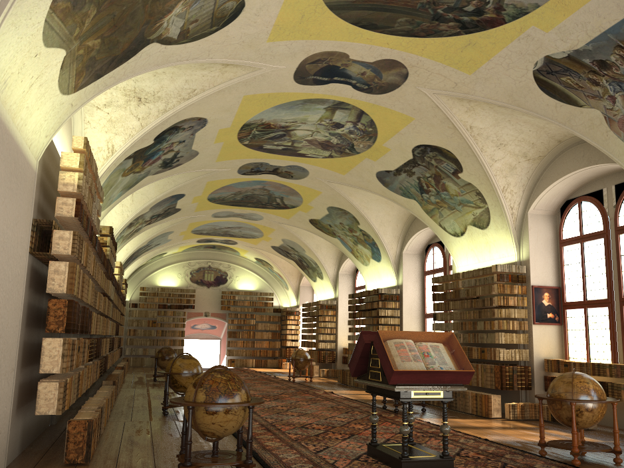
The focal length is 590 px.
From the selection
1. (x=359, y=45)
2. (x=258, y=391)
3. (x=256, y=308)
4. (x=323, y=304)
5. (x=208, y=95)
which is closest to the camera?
(x=359, y=45)

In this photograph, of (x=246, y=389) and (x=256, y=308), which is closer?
(x=246, y=389)

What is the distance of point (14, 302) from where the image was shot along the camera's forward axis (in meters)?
7.48

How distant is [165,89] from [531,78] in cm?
727

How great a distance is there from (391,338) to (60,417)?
26.9 ft

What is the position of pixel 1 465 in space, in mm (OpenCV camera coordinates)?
(-3881, 2888, 7375)

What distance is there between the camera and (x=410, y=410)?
375 inches

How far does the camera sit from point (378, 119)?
49.0 ft

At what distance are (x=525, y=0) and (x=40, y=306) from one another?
31.0ft

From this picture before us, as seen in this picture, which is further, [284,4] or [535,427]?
[535,427]

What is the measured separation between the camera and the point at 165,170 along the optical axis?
55.7 feet

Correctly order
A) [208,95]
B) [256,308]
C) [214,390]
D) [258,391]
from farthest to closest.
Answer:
[256,308] → [258,391] → [208,95] → [214,390]

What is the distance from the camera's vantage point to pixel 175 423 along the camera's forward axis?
12.6m

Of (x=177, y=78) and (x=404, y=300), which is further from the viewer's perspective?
(x=404, y=300)

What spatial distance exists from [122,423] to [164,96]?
690 centimetres

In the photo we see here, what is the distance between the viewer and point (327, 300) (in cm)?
3005

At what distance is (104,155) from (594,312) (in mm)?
11941

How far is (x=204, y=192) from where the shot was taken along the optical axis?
73.1 feet

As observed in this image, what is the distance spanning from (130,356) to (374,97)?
27996mm

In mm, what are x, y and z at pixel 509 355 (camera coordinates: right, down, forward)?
(4937, 3034, 14687)

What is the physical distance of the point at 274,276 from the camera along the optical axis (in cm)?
3959

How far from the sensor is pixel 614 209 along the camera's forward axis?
13.8 m

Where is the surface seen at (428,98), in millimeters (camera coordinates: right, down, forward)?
(2628, -3070, 13314)
